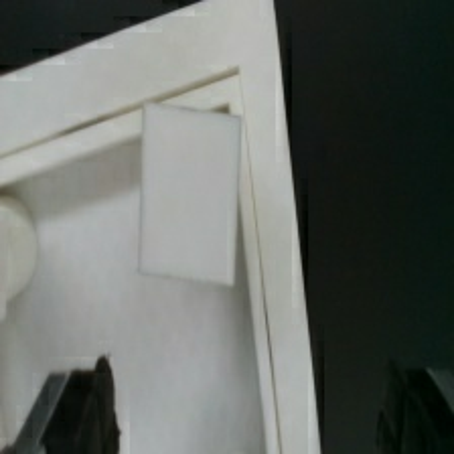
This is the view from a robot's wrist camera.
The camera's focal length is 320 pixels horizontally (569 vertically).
Check whether the white square slab at (189, 159) measures more than 2 cm from side to side. Return JSON. Answer: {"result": true}
Please tell me the depth of the white square slab at (189, 159) as seen from the camera. Measure in centimetres. Return JSON. Answer: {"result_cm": 10.1}
